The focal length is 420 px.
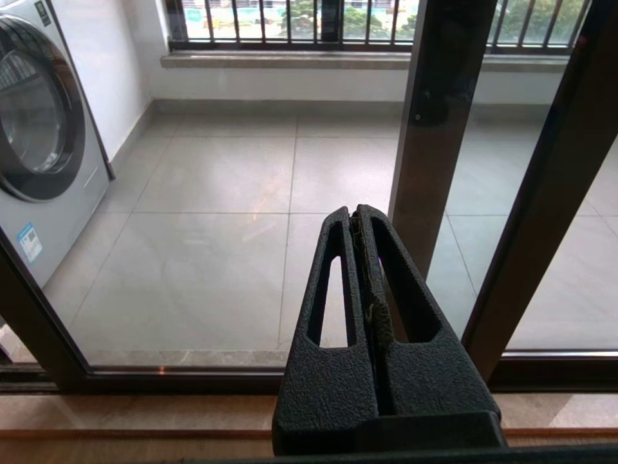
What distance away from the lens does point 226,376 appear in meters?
1.04

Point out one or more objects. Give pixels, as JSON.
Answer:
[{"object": "washing machine", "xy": [17, 128]}, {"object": "door glass", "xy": [216, 226]}]

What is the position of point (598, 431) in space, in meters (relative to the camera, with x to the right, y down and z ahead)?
(0.698, 0.481, 0.968)

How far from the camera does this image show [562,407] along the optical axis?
3.317 ft

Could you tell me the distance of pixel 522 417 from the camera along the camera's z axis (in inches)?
39.29

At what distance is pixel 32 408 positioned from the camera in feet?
3.31

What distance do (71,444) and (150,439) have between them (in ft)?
0.59

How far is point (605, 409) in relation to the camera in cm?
100.5

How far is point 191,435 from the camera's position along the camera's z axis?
38.52 inches

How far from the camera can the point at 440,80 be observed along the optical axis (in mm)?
471

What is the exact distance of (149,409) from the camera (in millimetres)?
1011

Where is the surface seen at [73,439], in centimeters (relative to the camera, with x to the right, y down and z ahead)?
(-55.3, 48.5, 97.7)

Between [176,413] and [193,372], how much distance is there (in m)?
0.10
